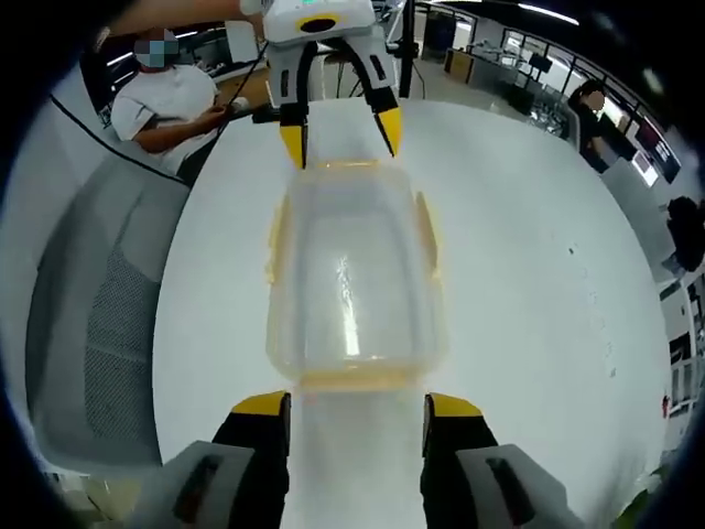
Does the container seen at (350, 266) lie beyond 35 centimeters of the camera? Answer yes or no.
no

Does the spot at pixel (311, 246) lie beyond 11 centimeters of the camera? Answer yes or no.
yes

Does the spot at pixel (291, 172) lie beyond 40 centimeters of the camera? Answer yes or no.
no

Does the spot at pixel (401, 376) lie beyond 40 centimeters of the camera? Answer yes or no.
no

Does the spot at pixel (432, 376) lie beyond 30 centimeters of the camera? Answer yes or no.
no

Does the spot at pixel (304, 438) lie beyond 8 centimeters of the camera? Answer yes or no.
yes

